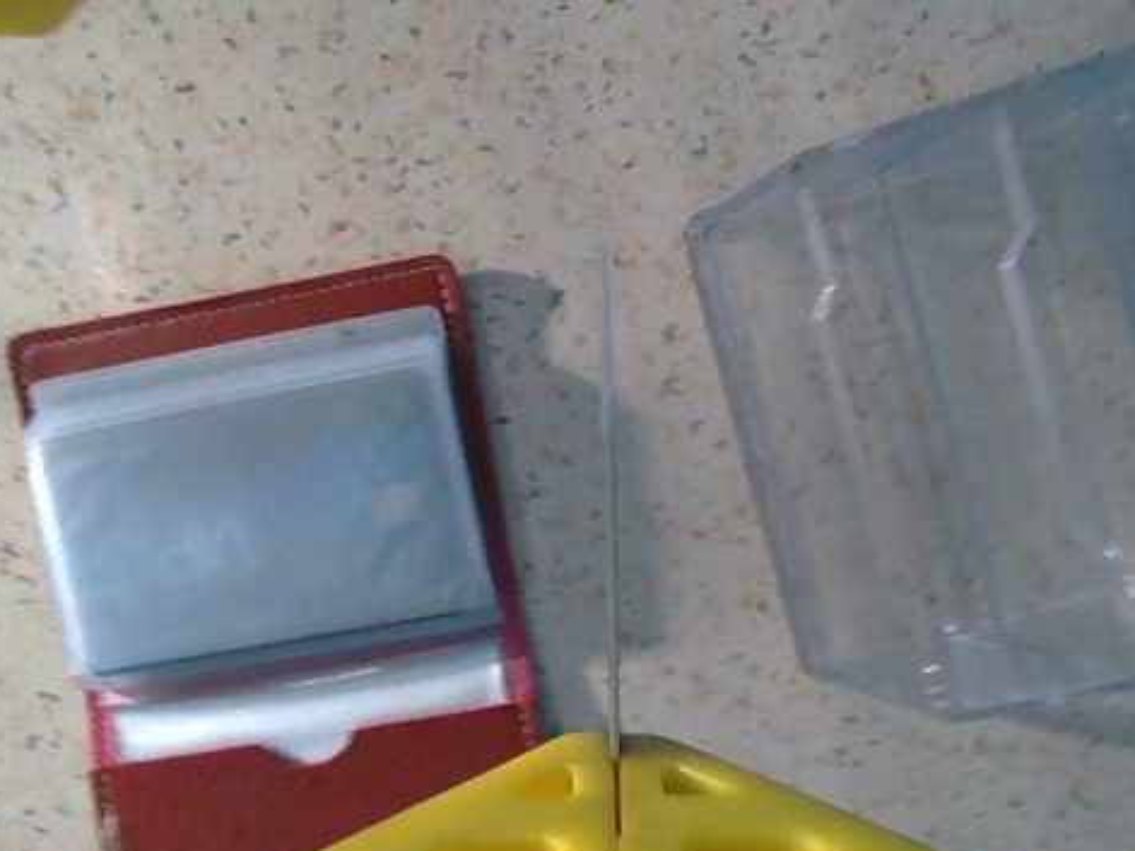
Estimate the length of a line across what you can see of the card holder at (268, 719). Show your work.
True size ≈ 9.9 cm
Edge pixels: (73, 668), (516, 586)
Size in pixels = sqrt((516 - 73)^2 + (668 - 586)^2) = 451 px
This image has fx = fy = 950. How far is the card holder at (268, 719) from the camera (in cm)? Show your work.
Depth = focal length * true size / size in pixels = 950 * 9.9 / 451 = 20.9 cm
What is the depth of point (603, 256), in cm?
20.9
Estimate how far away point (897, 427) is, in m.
0.208
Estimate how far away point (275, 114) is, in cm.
21.2
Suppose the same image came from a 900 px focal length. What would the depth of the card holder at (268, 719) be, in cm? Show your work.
Depth = focal length * true size / size in pixels = 900 * 9.9 / 451 = 19.8 cm
